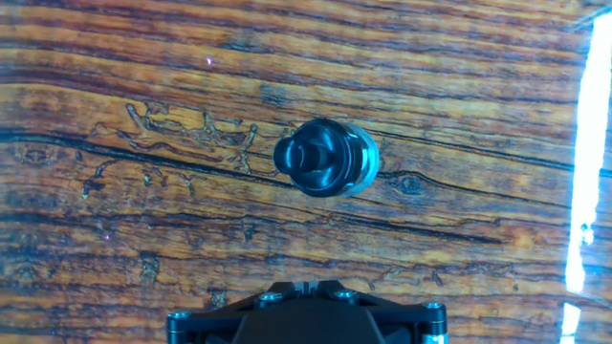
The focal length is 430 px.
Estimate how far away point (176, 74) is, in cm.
45.6
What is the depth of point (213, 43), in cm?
45.8
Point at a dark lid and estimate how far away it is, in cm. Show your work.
Location: (314, 156)
Edge pixels: (293, 183), (348, 132)
Size in the image = √((348 − 293)² + (183 − 132)²) = 75 px
True size ≈ 6.2 cm
Depth = focal length × true size / size in the image = 430 × 6.2 / 75 = 35.5 cm
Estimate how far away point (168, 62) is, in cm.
45.5
